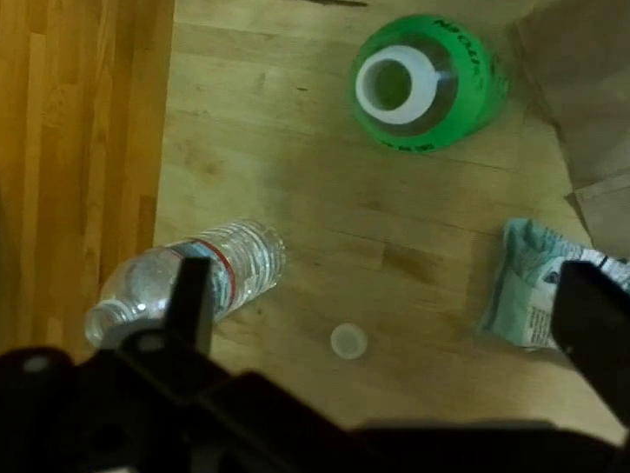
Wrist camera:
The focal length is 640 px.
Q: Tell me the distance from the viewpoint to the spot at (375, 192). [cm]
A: Approximately 47.6 cm.
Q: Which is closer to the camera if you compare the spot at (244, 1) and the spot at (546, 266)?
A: The spot at (546, 266).
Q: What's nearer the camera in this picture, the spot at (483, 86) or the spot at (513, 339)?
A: The spot at (483, 86).
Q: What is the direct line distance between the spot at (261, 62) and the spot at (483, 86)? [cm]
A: Approximately 23.4 cm.
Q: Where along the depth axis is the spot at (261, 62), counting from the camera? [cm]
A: Approximately 48.5 cm.
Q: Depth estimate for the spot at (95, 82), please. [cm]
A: Approximately 157.8 cm.
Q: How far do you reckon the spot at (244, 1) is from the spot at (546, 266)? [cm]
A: Approximately 28.8 cm.
